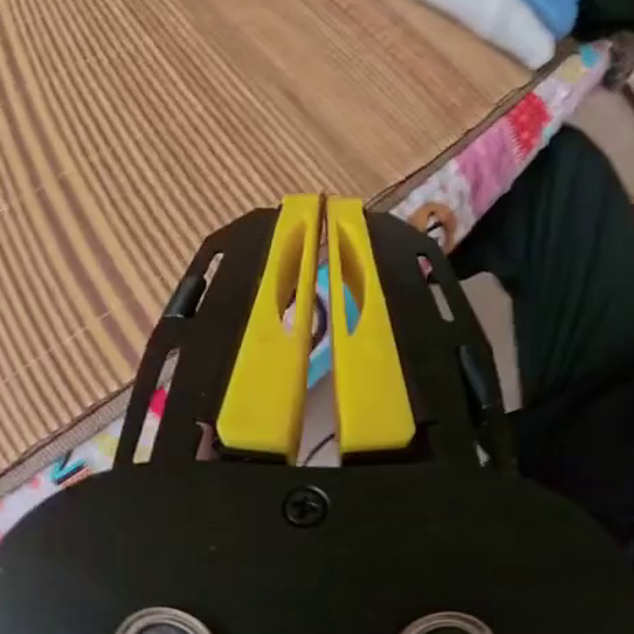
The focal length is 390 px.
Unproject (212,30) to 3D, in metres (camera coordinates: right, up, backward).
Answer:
(-0.098, 0.250, -0.274)

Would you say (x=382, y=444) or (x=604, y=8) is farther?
(x=604, y=8)

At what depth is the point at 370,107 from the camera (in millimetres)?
304

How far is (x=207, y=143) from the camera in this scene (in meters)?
0.25

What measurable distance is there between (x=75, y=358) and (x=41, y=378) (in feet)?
0.09

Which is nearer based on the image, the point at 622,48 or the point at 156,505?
the point at 156,505

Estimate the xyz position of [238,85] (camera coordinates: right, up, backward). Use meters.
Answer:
(-0.066, 0.184, -0.270)

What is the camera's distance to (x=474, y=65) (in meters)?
0.36

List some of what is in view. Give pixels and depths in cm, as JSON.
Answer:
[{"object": "bamboo mat", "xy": [43, 82], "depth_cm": 22.2}]

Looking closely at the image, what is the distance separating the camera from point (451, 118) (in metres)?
0.33

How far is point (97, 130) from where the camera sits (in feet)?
0.76

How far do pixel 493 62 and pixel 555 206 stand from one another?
7.79 inches

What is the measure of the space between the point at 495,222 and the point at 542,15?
0.956 feet

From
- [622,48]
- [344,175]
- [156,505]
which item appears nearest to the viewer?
[156,505]

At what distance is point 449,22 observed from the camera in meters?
0.37

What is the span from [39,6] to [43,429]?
36.9 centimetres

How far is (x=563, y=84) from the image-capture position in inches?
16.84

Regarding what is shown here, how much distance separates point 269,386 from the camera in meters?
0.07
